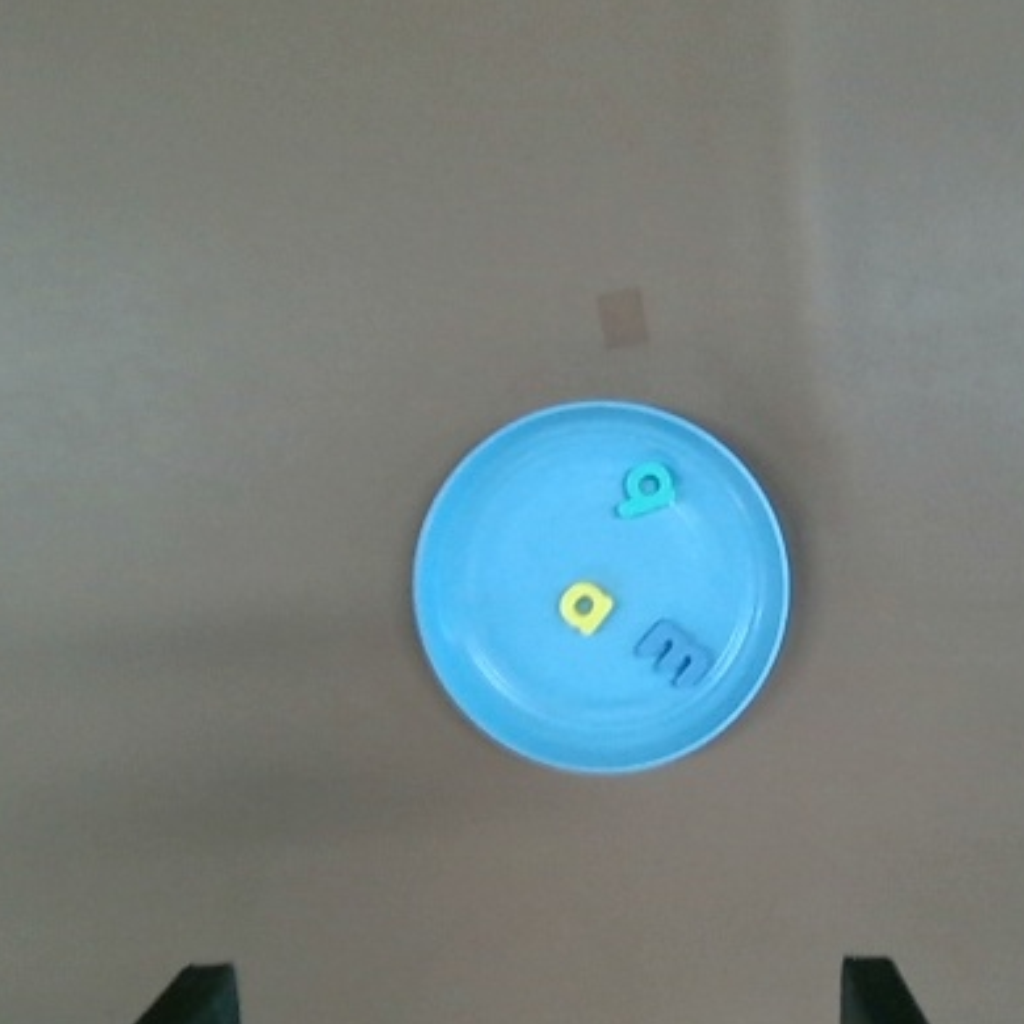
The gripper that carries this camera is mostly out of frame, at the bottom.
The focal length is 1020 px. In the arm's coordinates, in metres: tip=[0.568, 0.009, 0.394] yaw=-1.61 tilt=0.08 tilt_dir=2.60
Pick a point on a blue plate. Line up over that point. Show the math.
Blue plate: at (605, 555)
Where the gripper would land: (619, 593)
Offset right in the picture ≈ -0.008 m
Offset up in the picture ≈ 0.021 m
Picture right, in the arm's axes = (cos(yaw), sin(yaw)) = (cos(-1.61), sin(-1.61)) = (-0.039, -0.999)
Picture up, in the arm's axes = (-sin(yaw), cos(yaw)) = (0.999, -0.039)
Move = offset right * picture right + offset up * picture up = -0.008 * (-0.039, -0.999) + 0.021 * (0.999, -0.039) = (0.021, 0.007) m
Target = tip + move = (0.568, 0.009) + (0.021, 0.007) = (0.589, 0.016) m
Length of the move = sqrt(0.021^2 + 0.007^2) = 0.022 m
Lined up before moving (within 0.02 m)? 0.022 >= 0.02, so no
